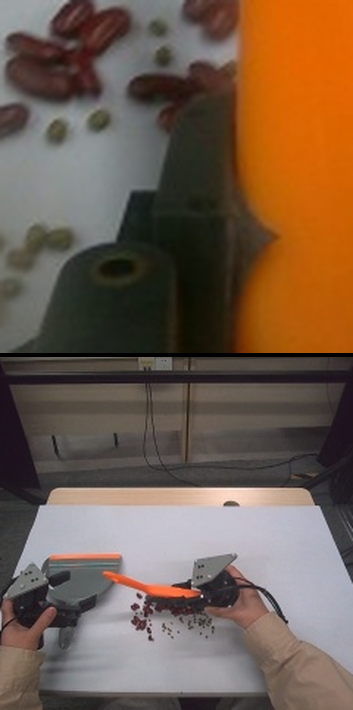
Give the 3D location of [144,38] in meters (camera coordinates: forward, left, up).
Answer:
(0.191, 0.008, 0.037)

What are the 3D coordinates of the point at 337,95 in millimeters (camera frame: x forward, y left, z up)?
(81, -19, 9)

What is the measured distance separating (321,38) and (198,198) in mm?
25

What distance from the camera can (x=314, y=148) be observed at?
80 millimetres

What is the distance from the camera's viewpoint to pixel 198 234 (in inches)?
2.91

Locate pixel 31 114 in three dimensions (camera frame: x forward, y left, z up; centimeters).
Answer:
(17.6, 3.4, 1.5)

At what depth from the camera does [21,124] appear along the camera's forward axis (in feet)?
0.57

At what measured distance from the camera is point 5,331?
5.87 inches

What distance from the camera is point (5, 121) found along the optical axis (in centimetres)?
17.2

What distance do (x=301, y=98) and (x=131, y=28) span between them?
117 millimetres

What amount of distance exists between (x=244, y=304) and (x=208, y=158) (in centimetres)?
1.8

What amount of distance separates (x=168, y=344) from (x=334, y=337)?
19mm

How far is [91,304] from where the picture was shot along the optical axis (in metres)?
0.07

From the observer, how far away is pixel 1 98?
0.18 metres

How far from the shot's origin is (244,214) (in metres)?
0.08

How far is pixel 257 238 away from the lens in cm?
7.9
